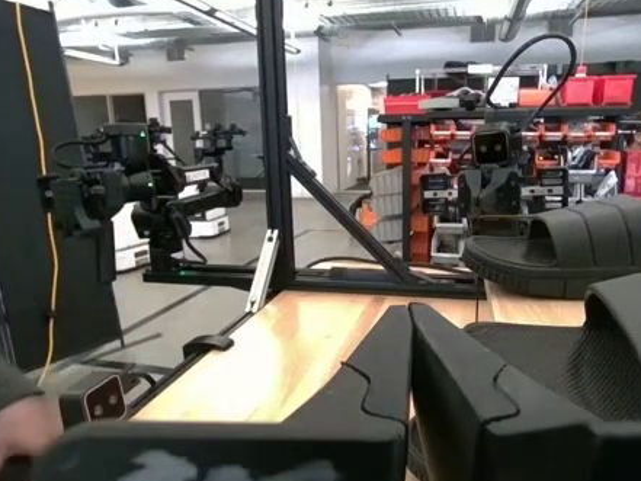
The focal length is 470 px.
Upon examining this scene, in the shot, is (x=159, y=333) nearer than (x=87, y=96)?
Yes

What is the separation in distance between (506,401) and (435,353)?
1.9 centimetres

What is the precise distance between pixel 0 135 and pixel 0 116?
79 mm

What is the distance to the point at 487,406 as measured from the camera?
59mm

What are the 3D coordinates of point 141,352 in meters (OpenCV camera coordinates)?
(-0.903, 0.571, 2.461)

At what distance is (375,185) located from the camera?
284.5cm

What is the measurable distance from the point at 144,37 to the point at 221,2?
38.02 inches

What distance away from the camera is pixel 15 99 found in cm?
212.0

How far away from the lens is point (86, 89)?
5.019 metres

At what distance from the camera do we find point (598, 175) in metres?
1.981

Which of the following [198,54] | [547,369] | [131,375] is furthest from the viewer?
[198,54]

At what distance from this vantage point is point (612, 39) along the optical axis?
3.871 m

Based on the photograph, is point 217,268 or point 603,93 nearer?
point 217,268

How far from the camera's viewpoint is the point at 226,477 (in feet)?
0.118

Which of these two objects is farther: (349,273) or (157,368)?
(157,368)

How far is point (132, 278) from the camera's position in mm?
3763

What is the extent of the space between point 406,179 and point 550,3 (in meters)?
2.713

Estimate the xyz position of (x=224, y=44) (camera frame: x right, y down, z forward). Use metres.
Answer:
(-0.942, -1.952, 4.761)

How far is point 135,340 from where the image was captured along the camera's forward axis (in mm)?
2611

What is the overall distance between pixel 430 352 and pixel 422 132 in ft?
8.223

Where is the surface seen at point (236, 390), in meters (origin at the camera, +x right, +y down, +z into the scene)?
(-0.088, 0.159, 0.505)

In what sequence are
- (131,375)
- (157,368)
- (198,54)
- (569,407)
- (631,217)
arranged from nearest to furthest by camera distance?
(569,407), (631,217), (131,375), (157,368), (198,54)

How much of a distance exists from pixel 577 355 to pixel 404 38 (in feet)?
16.189
